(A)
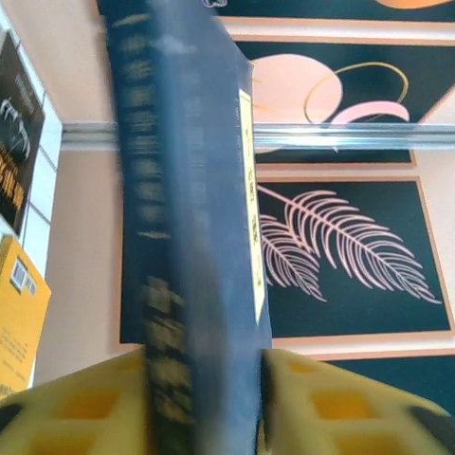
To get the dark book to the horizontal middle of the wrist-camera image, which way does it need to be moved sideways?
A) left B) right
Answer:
B) right
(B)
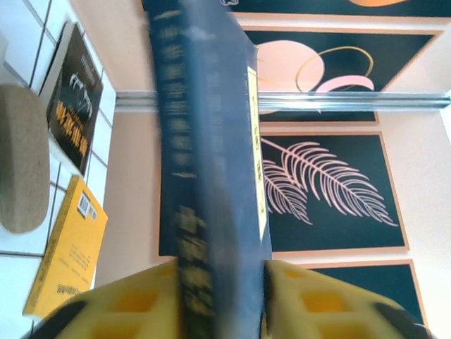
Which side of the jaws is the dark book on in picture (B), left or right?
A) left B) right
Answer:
A) left
